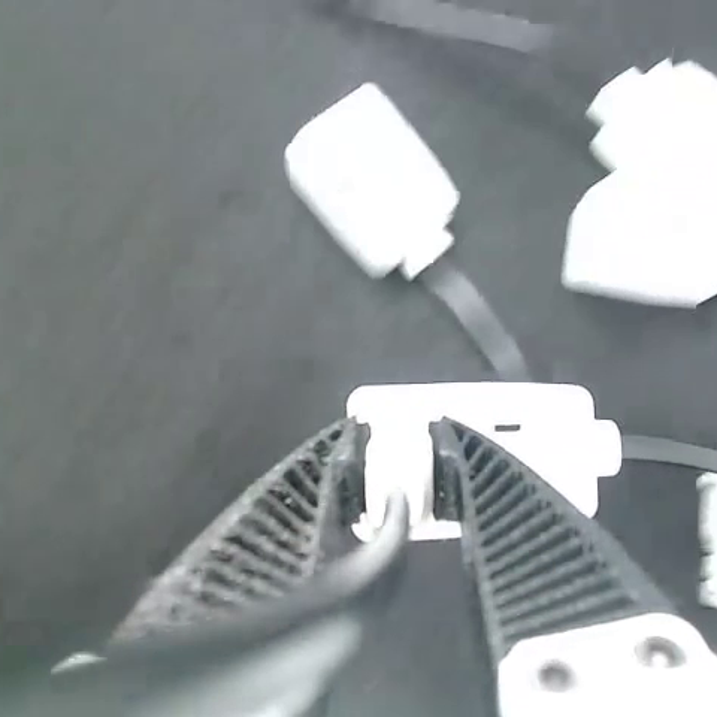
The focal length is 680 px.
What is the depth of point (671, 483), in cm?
21.4
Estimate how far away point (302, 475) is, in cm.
11.1
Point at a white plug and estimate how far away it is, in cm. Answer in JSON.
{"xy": [365, 172], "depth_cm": 21.4}
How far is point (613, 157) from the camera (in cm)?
24.2
